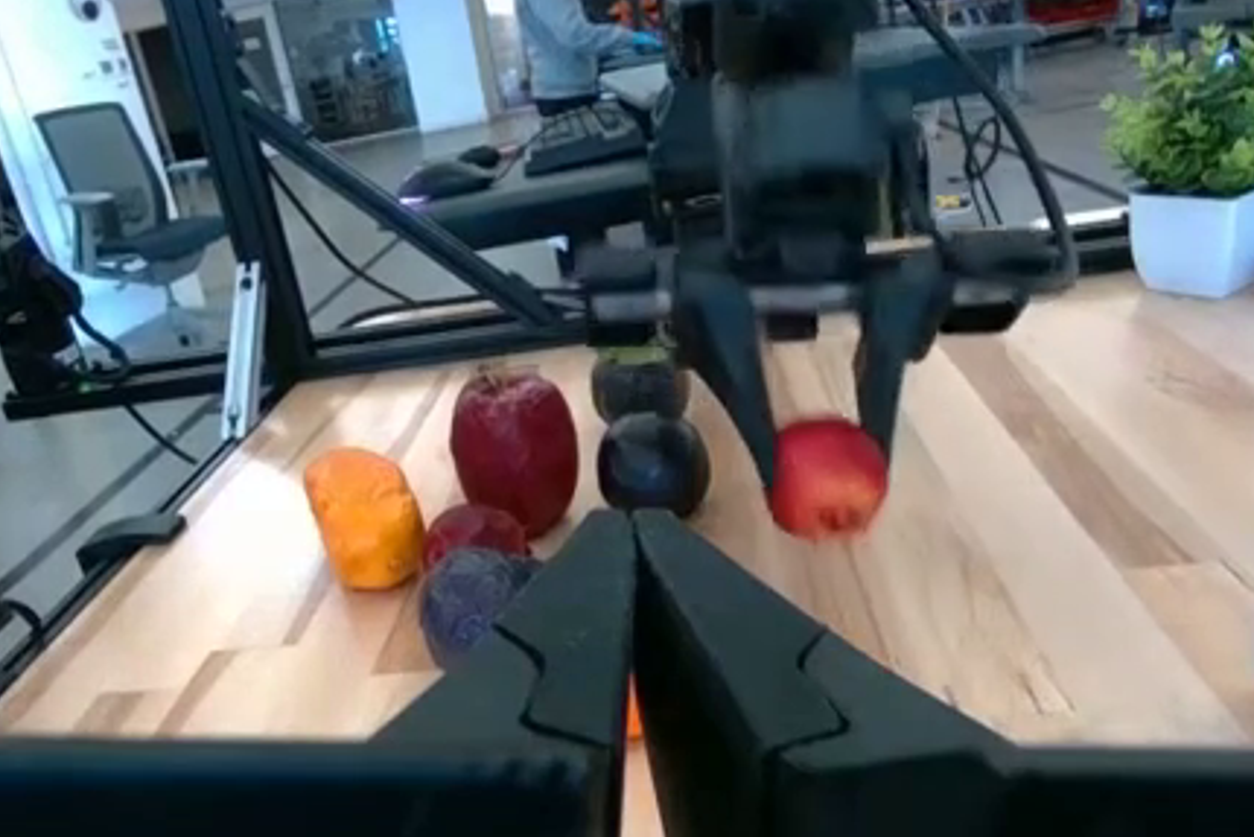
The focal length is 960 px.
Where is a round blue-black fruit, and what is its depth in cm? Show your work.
Pixel: (476, 581)
Endpoints: (423, 638), (505, 555)
Size in the image = sqrt((505 - 423)^2 + (638 - 555)^2) = 117 px
Physical size: about 4.5 cm
Depth = focal length * physical size / size in the image = 960 * 4.5 / 117 = 36.9 cm
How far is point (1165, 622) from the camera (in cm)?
34.6
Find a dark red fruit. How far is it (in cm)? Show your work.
Pixel: (511, 427)
Endpoints: (453, 454), (575, 454)
Size in the image = 575 - 453 = 122 px
Physical size: about 6.0 cm
Depth = focal length * physical size / size in the image = 960 * 6.0 / 122 = 47.2 cm
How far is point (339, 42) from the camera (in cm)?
421.9
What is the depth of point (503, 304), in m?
0.76
